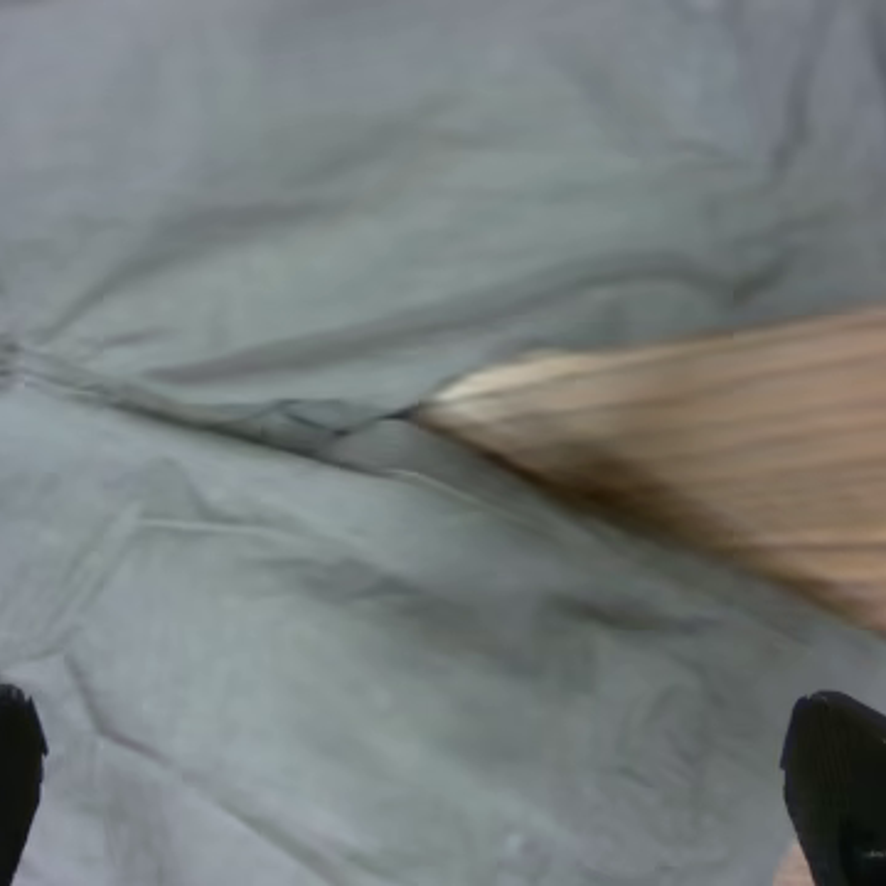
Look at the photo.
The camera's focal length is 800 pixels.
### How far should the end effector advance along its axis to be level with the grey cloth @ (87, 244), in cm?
approximately 21.4 centimetres

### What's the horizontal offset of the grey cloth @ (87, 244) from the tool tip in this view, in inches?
4.6 inches left

